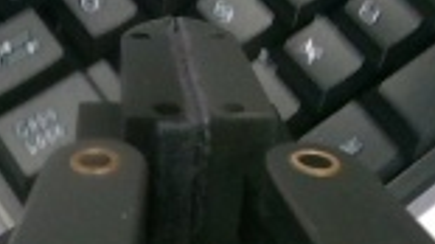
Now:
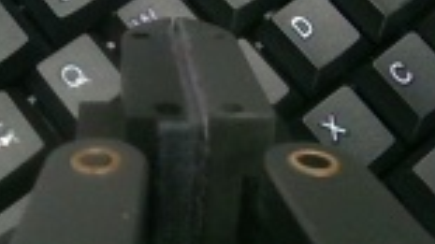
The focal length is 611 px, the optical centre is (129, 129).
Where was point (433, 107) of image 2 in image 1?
[395, 43]
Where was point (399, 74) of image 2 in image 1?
[366, 16]
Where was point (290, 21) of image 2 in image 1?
out of view
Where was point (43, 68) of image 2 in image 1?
out of view
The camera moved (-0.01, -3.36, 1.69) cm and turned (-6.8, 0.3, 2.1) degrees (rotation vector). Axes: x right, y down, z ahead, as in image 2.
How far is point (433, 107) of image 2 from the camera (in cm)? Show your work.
In image 1: (395, 43)
Lens distortion: small
Without the rotation = (395, 43) rotated by (6.8, -0.3, -2.1) degrees = (393, -42)
Parallax in y = -42 - 107 = -149 px
Pixels from centre = -42 - 129 = -171 px
Depth = (focal length · move down - pixels from centre · move ahead) / parallax = (611 · (-3.36) - (-171) · 1.69) / (-149) = (-2052.96 - (-288.99)) / (-149) = -1763.97 / (-149) = 11.8 cm
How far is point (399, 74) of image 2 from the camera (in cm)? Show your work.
In image 1: (366, 16)
Lens distortion: small
Without the rotation = (366, 16) rotated by (6.8, -0.3, -2.1) degrees = (364, -70)
Parallax in y = -70 - 74 = -144 px
Pixels from centre = -70 - 129 = -199 px
Depth = (focal length · move down - pixels from centre · move ahead) / parallax = (611 · (-3.36) - (-199) · 1.69) / (-144) = (-2052.96 - (-336.31)) / (-144) = -1716.65 / (-144) = 11.9 cm
